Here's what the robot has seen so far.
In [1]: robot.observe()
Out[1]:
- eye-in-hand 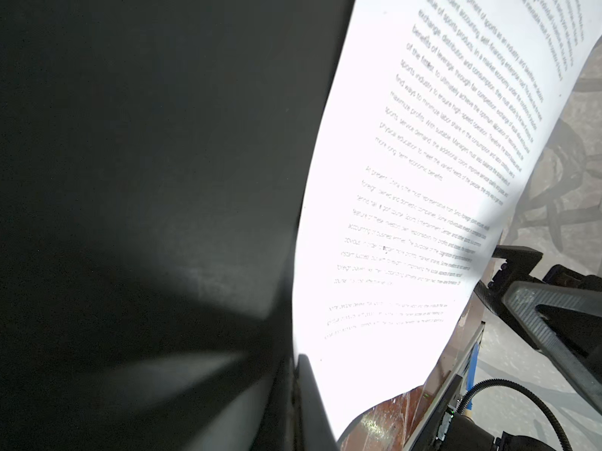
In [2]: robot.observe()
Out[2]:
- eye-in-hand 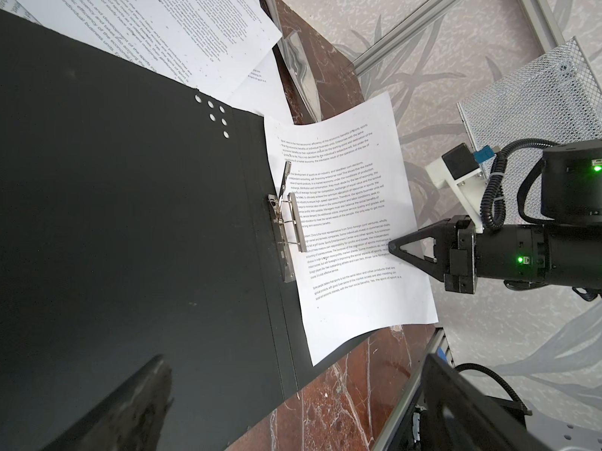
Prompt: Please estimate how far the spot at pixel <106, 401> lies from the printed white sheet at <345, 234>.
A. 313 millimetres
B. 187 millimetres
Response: A. 313 millimetres

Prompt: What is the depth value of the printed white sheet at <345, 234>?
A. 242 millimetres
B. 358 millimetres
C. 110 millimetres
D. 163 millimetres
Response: B. 358 millimetres

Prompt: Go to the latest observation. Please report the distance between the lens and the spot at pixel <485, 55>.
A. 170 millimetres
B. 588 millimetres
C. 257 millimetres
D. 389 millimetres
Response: B. 588 millimetres

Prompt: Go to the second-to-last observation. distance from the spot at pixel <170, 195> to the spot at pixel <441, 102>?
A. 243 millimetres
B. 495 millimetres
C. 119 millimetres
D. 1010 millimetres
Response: C. 119 millimetres

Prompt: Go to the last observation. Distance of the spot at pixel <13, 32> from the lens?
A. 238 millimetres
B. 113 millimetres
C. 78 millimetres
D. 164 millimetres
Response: D. 164 millimetres

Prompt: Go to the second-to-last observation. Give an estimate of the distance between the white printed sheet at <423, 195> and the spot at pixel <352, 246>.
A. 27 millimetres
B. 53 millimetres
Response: B. 53 millimetres

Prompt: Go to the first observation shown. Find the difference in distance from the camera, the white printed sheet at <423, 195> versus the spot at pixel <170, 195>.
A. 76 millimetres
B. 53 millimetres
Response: A. 76 millimetres

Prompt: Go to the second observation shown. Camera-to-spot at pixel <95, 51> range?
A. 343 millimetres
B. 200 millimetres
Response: B. 200 millimetres

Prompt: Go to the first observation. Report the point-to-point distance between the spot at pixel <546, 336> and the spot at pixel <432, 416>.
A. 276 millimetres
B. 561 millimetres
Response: A. 276 millimetres

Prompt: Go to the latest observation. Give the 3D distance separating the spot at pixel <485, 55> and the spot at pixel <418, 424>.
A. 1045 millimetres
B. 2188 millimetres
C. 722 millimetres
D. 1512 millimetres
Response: C. 722 millimetres

